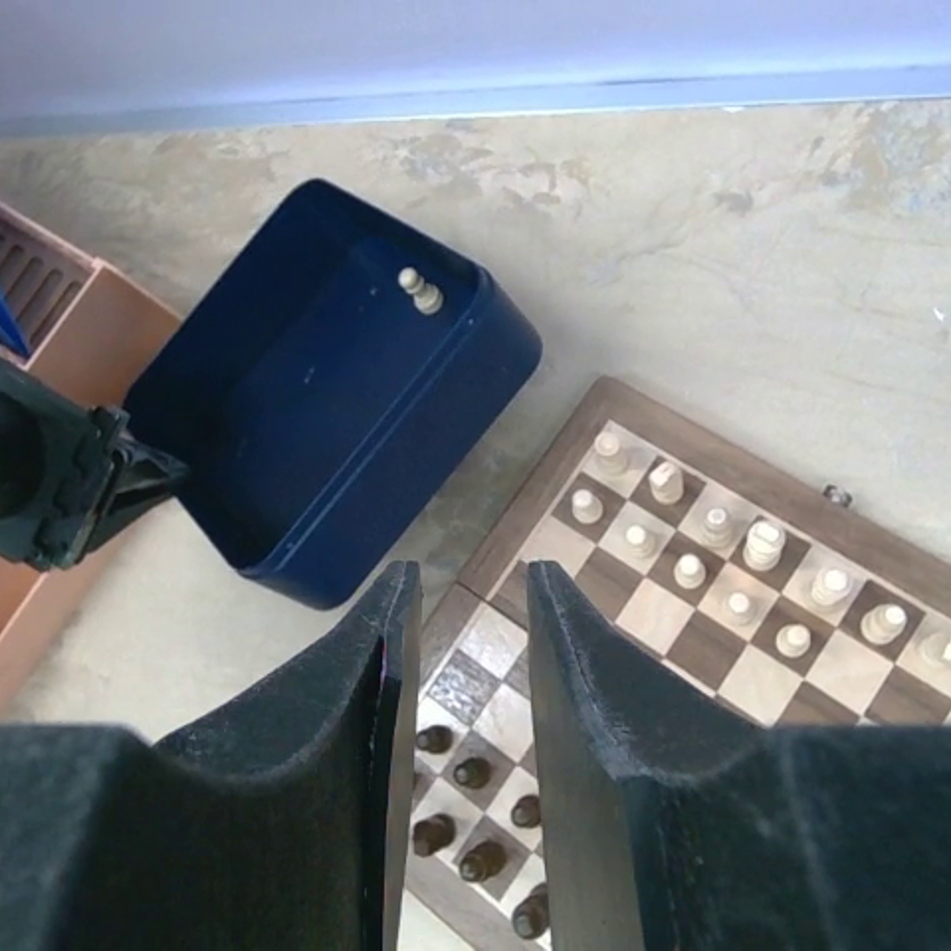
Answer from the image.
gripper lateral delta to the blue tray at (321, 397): Left by 9.4cm.
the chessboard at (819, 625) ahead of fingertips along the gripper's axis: 13.1cm.
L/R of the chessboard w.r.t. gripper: Right.
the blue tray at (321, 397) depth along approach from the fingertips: 28.4cm.
